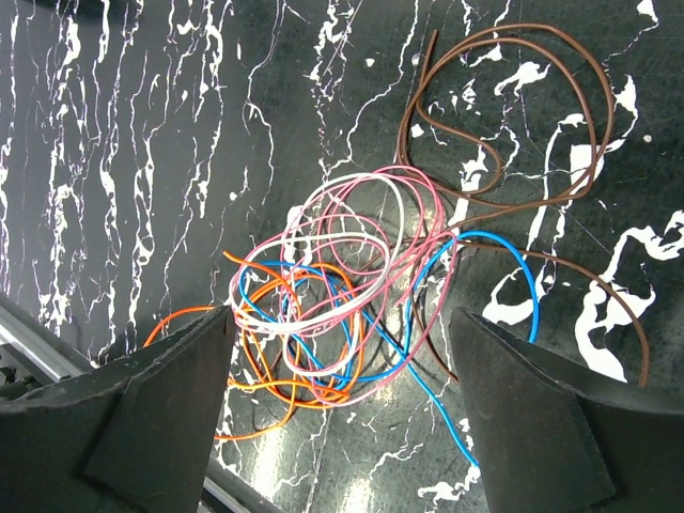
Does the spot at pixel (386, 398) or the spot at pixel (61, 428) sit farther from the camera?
The spot at pixel (386, 398)

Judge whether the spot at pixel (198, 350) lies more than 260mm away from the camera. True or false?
False

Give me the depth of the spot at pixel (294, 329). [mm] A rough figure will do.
190mm

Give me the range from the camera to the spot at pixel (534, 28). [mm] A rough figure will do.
183mm

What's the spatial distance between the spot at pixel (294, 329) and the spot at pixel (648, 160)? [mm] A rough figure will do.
162mm

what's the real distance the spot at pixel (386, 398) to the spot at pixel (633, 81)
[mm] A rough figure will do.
188mm

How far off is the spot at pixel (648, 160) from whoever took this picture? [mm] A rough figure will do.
165mm

